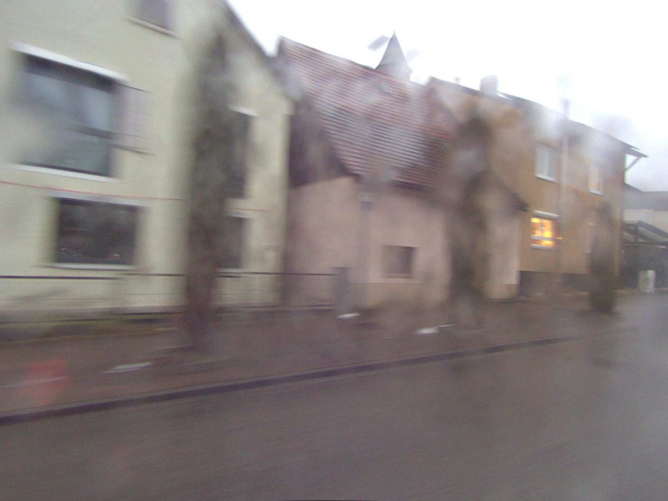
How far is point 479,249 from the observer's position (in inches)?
296

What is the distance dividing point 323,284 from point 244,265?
2.18 meters

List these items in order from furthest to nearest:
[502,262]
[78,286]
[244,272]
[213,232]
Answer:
1. [502,262]
2. [244,272]
3. [78,286]
4. [213,232]

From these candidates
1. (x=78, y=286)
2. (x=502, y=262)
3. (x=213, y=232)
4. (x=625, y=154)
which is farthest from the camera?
(x=625, y=154)

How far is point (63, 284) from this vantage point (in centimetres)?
852

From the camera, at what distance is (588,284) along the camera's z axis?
414 inches

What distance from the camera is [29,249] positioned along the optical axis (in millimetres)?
8163

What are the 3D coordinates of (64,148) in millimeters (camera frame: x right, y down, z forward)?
(-5604, -2025, 8510)

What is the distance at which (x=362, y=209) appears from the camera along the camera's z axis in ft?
32.9

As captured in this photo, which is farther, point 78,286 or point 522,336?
point 78,286

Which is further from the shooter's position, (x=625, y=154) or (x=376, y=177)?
(x=625, y=154)

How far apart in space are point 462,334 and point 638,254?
52.3 feet

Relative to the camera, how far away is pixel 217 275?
17.5 feet

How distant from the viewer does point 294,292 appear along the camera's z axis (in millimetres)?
10384

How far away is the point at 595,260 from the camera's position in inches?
409

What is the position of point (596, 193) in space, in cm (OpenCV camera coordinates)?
(1136, -238, 1790)

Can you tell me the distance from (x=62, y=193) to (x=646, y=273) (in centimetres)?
2208

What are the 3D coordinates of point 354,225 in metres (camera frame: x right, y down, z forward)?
(0.52, -0.63, 10.65)

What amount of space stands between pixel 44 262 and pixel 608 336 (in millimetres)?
12952

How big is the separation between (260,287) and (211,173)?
20.9 ft

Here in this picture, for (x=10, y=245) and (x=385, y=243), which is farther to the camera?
(x=385, y=243)

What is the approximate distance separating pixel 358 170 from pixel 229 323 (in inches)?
183

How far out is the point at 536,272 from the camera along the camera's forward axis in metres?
15.5
